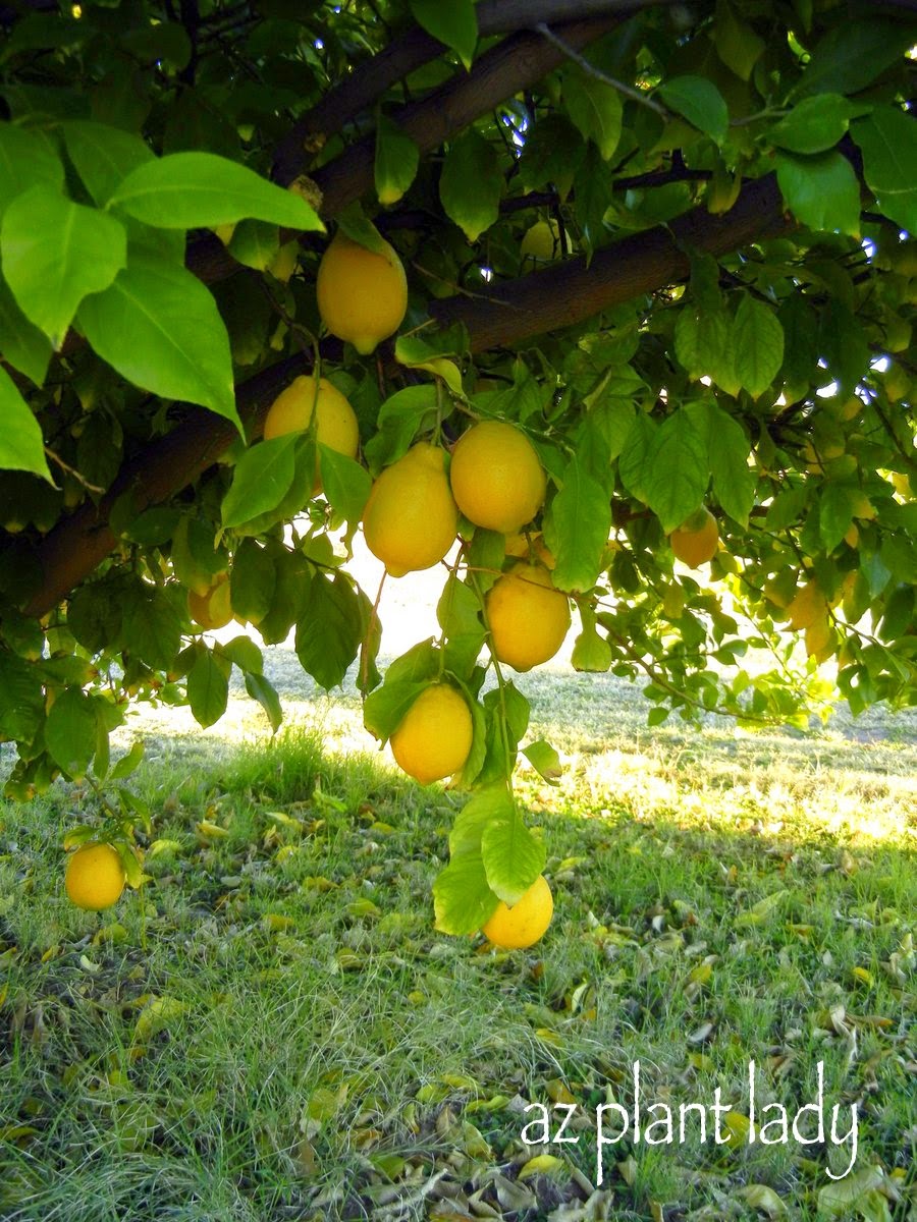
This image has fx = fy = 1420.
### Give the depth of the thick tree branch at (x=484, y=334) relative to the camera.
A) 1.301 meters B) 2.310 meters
A

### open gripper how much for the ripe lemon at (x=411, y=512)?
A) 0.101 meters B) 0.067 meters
B

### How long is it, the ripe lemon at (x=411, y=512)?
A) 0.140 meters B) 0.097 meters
B

